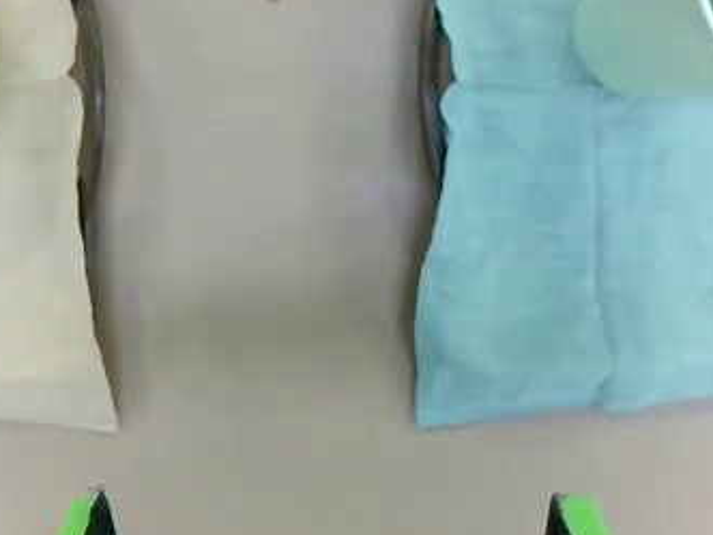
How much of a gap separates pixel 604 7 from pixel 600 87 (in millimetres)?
65

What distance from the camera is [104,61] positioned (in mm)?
382

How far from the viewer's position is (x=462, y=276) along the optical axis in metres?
0.39

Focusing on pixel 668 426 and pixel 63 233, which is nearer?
pixel 63 233

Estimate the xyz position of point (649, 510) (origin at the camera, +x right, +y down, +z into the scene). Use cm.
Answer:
(18.1, 14.7, 44.1)

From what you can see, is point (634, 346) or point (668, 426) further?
point (668, 426)

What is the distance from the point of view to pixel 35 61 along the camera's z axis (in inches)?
14.41

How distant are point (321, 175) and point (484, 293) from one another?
10.2 cm

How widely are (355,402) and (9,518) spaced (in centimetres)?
21.7

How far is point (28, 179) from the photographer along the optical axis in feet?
1.24

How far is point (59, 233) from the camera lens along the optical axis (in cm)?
37.5

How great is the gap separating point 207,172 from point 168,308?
74 millimetres

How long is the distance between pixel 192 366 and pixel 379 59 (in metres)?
0.19

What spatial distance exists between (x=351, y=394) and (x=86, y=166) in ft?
0.60

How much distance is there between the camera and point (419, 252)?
1.339ft

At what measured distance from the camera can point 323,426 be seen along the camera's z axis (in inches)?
16.43

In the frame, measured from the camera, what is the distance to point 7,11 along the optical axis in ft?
1.19

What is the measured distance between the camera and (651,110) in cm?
39.7

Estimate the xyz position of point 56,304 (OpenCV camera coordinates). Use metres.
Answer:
(-0.151, 0.018, 0.374)

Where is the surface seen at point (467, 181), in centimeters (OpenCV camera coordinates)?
(5.4, -4.2, 37.7)
